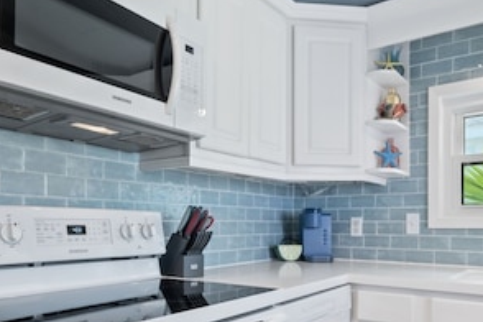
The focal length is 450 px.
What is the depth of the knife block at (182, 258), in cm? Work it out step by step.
Endpoints: (178, 232), (178, 278)
Real size ≈ 19.0 cm
Apparent size = 278 - 232 = 46 px
Depth = focal length · real size / apparent size = 450 · 19.0 / 46 = 185.9 cm
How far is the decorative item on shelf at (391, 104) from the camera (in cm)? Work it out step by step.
Endpoints: (391, 88), (391, 119)
Real size ≈ 17.0 cm
Apparent size = 119 - 88 = 31 px
Depth = focal length · real size / apparent size = 450 · 17.0 / 31 = 246.8 cm
